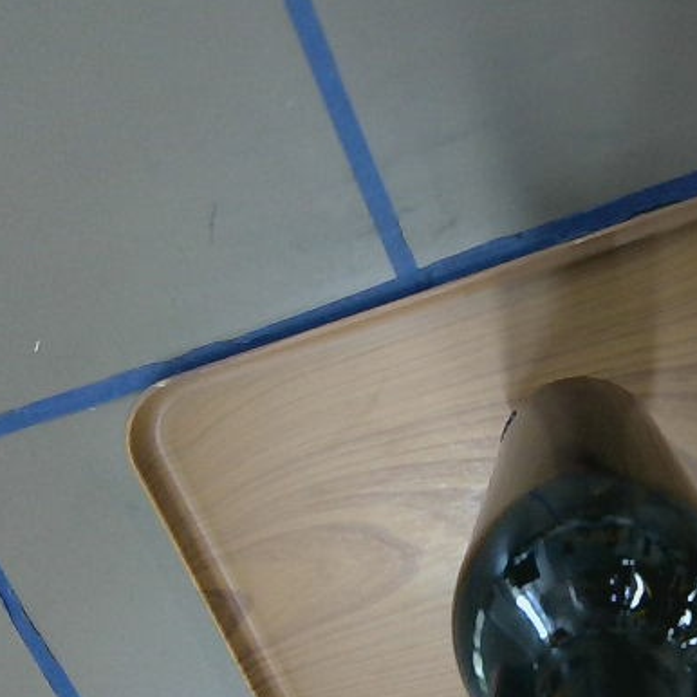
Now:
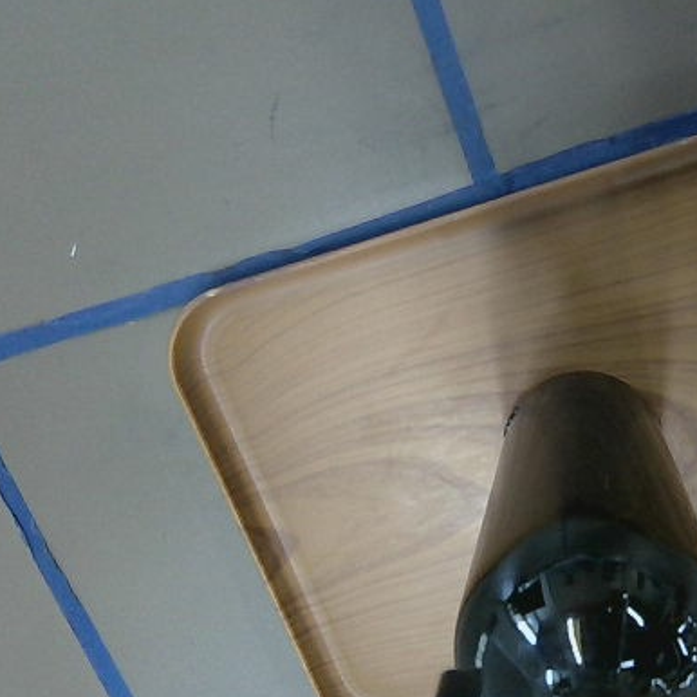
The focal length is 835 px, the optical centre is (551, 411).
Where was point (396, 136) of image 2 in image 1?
[325, 239]
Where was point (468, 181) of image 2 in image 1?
[391, 276]
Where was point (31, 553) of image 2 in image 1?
[9, 617]
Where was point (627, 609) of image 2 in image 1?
moved
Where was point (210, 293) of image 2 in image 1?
[161, 383]
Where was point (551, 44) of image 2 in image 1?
[460, 155]
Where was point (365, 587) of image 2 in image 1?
[316, 640]
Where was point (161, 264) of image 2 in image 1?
[118, 356]
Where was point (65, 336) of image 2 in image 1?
[33, 423]
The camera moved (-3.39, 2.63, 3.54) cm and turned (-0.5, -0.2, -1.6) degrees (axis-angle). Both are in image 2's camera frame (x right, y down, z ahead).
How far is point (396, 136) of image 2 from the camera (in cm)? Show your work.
In image 1: (325, 239)
Lens distortion: small
With the camera's turn undone = (325, 239) rotated by (0.5, 0.2, 1.6) degrees = (333, 225)
Parallax in y = 225 - 136 = 89 px
Pixels from centre = 225 - 411 = -186 px
Depth = (focal length * move down - pixels from centre * move ahead) / parallax = (835 * 2.63 - (-186) * 3.54) / 89 = (2196.05 - (-658.44)) / 89 = 2854.49 / 89 = 32.1 cm
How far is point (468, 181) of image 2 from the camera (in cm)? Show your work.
In image 1: (391, 276)
Lens distortion: small
With the camera's turn undone = (391, 276) rotated by (0.5, 0.2, 1.6) degrees = (398, 264)
Parallax in y = 264 - 181 = 83 px
Pixels from centre = 264 - 411 = -147 px
Depth = (focal length * move down - pixels from centre * move ahead) / parallax = (835 * 2.63 - (-147) * 3.54) / 83 = (2196.05 - (-520.38)) / 83 = 2716.43 / 83 = 32.7 cm
